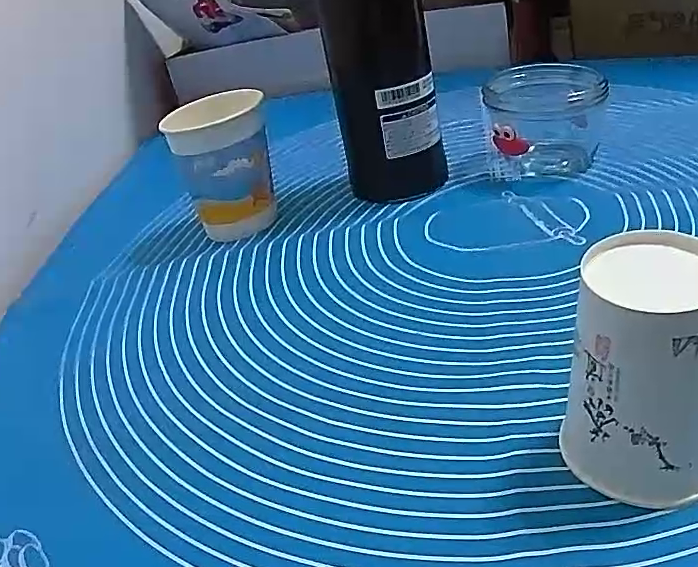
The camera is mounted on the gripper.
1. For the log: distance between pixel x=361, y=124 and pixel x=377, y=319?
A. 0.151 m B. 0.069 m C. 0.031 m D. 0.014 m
A. 0.151 m
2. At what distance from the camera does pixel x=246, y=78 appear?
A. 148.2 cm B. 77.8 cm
B. 77.8 cm
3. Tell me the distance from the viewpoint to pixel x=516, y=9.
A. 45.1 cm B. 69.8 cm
B. 69.8 cm
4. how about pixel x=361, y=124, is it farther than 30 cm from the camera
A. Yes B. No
A. Yes
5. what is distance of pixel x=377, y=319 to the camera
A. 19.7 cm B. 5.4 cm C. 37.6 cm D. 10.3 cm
C. 37.6 cm
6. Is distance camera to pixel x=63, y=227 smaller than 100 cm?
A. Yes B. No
A. Yes
